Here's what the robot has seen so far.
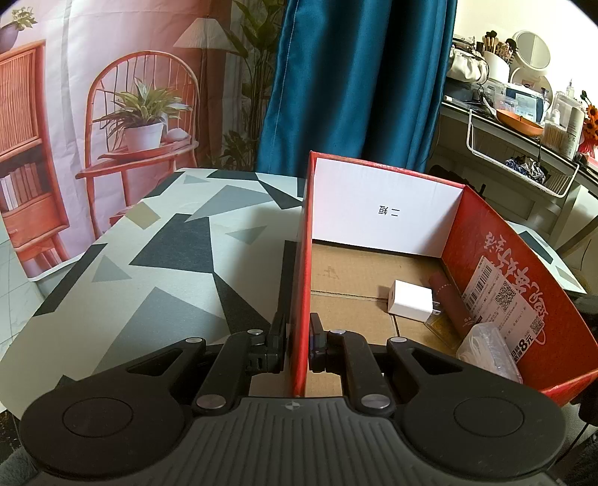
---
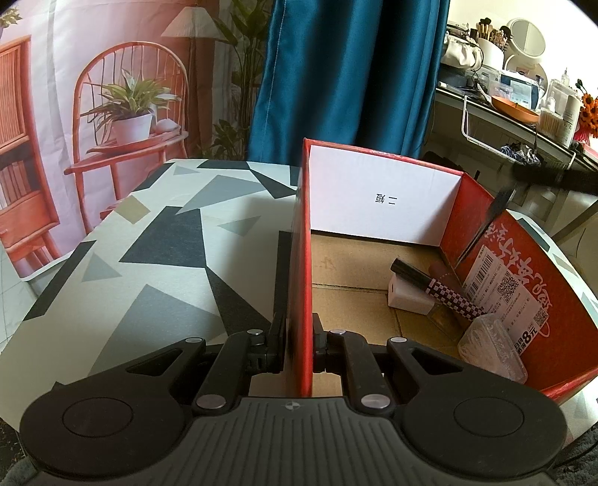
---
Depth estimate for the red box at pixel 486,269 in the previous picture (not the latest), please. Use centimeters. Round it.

~27 centimeters

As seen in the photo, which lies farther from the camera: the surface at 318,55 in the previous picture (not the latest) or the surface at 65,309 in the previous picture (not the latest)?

The surface at 318,55 in the previous picture (not the latest)

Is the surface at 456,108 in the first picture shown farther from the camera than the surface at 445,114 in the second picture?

No

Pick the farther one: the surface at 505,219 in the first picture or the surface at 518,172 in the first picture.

The surface at 505,219 in the first picture

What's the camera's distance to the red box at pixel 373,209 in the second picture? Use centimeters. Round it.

~36 centimeters

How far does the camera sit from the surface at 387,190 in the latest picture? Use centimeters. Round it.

~34 centimeters

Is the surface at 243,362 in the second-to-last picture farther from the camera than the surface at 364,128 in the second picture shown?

No

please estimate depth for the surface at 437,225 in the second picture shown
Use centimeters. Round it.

~37 centimeters

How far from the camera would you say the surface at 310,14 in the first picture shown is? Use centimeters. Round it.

~39 centimeters

